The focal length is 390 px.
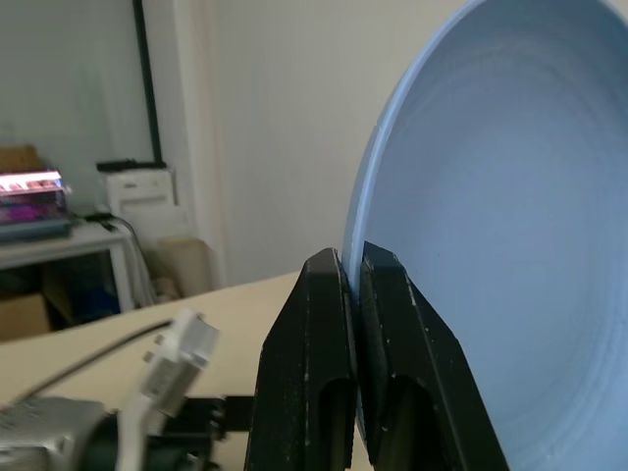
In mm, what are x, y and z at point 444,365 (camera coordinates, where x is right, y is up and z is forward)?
(22, -21, 62)

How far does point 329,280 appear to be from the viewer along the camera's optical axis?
7.5cm

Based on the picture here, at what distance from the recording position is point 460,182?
0.13 m

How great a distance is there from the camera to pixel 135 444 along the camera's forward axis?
199 millimetres

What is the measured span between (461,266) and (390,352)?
76mm

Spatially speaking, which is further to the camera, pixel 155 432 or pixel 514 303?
pixel 155 432

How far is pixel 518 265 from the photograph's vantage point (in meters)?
0.14

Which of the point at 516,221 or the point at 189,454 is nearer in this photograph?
the point at 516,221

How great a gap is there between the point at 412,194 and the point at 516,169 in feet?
0.17

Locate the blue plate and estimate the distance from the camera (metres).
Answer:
(492, 246), 0.135 metres

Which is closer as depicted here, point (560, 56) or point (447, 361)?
point (447, 361)

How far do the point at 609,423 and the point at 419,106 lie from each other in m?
0.15

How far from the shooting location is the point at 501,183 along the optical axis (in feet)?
0.45

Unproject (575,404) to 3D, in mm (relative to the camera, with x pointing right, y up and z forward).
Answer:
(108, -69, 155)

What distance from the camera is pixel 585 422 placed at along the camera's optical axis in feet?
0.50

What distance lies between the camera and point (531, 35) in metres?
0.13

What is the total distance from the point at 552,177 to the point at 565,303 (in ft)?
0.17

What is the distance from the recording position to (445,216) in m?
0.12
